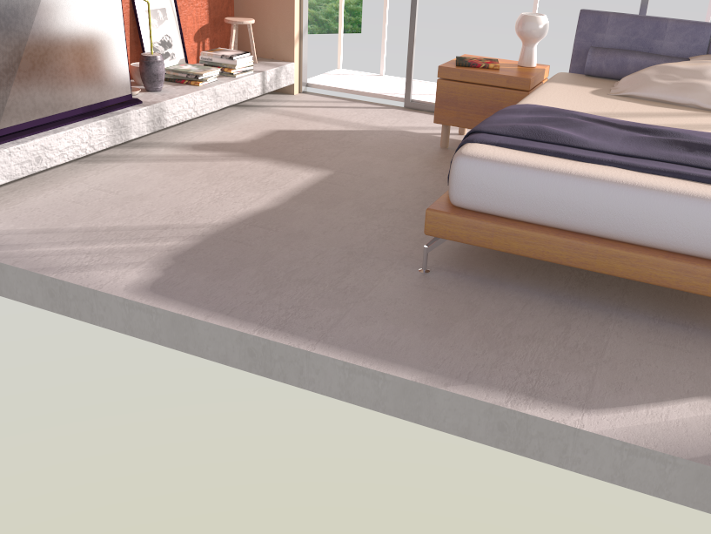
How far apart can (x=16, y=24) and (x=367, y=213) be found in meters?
2.05

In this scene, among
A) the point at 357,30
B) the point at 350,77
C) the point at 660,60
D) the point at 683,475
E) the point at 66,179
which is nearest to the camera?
the point at 683,475

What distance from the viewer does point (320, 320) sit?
309 centimetres

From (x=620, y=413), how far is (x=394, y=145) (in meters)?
3.14

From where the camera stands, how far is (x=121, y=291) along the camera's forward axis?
324 centimetres

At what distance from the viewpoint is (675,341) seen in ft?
9.97

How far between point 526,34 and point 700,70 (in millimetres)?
1173

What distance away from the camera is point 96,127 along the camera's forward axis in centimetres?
455

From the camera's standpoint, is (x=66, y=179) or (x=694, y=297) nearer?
(x=694, y=297)

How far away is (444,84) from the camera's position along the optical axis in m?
5.11

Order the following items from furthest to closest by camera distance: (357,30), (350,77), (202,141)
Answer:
(357,30) → (350,77) → (202,141)

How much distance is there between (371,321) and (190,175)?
1.97m

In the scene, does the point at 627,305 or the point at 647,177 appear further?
the point at 627,305

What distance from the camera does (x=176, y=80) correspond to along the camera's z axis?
5.54 meters

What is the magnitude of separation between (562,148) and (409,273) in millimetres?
878

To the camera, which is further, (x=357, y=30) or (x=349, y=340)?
(x=357, y=30)

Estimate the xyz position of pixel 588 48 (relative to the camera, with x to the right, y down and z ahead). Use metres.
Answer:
(1.55, -1.45, 5.06)

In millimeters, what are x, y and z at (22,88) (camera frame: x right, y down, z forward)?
(-1756, -942, 4148)

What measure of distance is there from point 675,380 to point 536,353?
509mm

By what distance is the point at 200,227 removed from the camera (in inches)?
153

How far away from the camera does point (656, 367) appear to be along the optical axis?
286cm

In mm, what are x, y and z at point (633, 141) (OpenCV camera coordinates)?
(1269, -571, 3463)

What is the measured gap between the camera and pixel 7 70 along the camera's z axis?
4.05m
